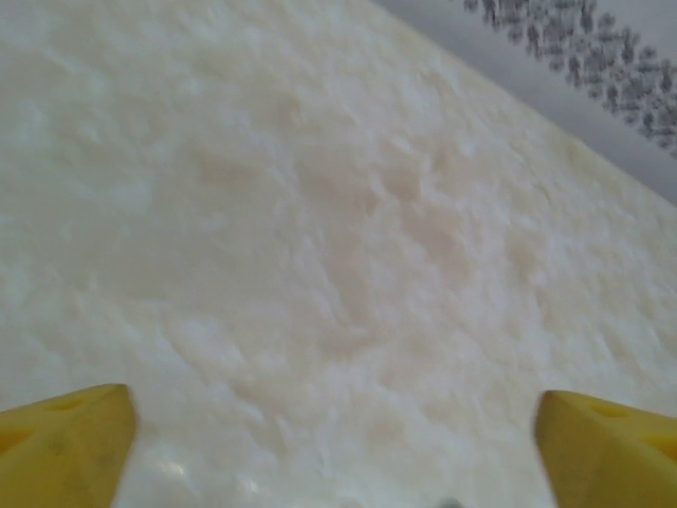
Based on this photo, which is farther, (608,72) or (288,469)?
(608,72)

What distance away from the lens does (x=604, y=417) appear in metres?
0.08

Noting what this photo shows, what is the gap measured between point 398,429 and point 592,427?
20.8 centimetres

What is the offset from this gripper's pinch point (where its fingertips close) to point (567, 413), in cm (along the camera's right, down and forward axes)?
(4.7, -0.3, -1.1)

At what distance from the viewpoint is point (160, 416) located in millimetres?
215

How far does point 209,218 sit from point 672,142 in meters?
0.55

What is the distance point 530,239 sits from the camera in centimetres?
39.3

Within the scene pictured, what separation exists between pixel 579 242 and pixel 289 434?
0.35m

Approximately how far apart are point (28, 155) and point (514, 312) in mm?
362

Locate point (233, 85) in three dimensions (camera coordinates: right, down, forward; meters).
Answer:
(-0.074, -0.130, 0.312)

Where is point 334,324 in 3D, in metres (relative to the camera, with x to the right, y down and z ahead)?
(0.002, 0.044, 0.276)

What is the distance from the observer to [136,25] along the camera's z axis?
0.30m

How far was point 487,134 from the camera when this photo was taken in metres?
0.42

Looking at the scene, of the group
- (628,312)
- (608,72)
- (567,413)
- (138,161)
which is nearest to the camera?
(567,413)

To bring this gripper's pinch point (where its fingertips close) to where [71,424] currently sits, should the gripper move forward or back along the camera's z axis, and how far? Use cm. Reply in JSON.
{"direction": "back", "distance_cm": 2.0}

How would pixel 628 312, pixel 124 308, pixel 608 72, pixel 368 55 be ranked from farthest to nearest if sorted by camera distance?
pixel 608 72
pixel 628 312
pixel 368 55
pixel 124 308

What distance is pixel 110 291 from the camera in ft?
0.74

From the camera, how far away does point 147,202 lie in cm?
25.3

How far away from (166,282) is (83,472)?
172 millimetres

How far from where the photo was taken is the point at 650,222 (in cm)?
50.1

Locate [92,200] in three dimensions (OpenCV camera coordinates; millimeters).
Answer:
(-139, -33, 239)

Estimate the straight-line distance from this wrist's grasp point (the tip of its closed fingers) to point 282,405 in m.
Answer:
0.16

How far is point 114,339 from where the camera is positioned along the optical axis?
21.9cm

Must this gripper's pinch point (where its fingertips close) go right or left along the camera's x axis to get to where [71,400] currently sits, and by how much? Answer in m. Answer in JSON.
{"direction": "left", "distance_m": 0.054}

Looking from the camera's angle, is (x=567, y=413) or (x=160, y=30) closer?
(x=567, y=413)

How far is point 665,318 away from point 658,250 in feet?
0.29

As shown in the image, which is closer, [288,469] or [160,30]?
[288,469]
